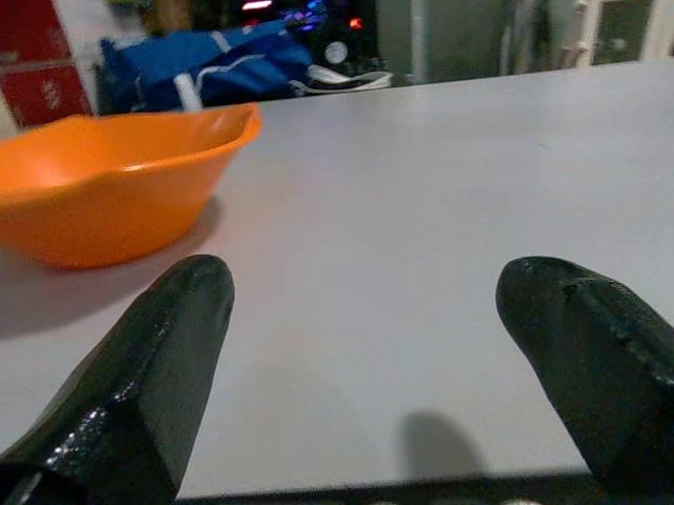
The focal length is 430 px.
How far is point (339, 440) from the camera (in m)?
0.119
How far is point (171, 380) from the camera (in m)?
0.068
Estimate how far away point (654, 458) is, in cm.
6.1
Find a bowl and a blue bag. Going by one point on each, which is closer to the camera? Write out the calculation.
Bowl: at (101, 192), depth ≈ 17.5 cm
Blue bag: at (254, 62), depth ≈ 76.3 cm
Depths: 17.5 < 76.3
Answer: bowl
